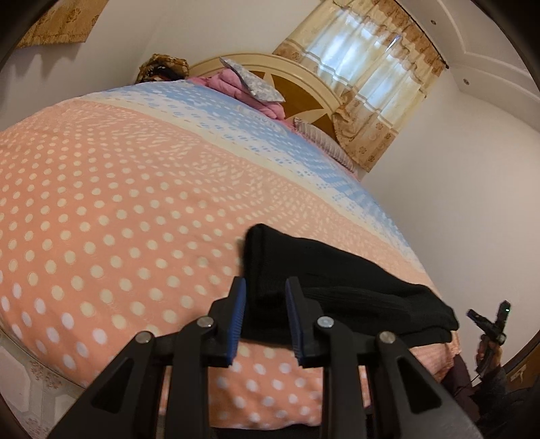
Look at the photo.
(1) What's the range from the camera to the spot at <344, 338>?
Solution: 6.5 centimeters
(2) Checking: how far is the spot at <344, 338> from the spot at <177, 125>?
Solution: 44.1 centimeters
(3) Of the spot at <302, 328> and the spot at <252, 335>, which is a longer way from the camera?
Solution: the spot at <252, 335>
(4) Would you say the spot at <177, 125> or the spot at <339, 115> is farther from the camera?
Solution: the spot at <339, 115>
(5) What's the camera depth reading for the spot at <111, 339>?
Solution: 9.2 centimeters
